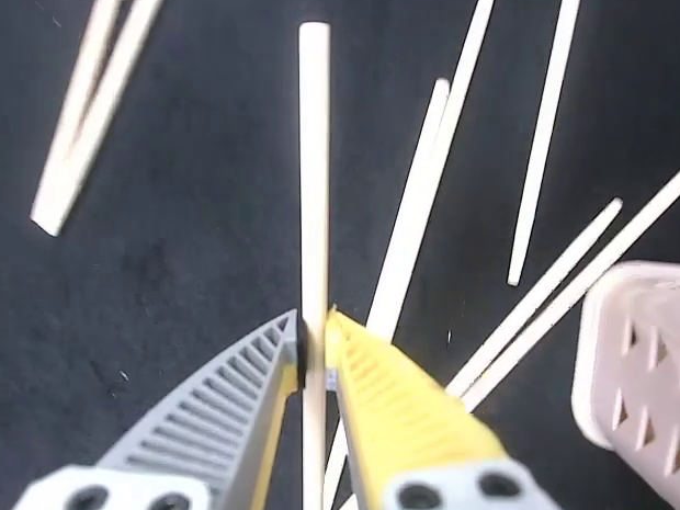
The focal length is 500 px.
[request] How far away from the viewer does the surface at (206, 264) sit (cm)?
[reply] 20.3 cm
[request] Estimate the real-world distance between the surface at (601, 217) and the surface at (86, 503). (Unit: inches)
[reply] 7.6 in
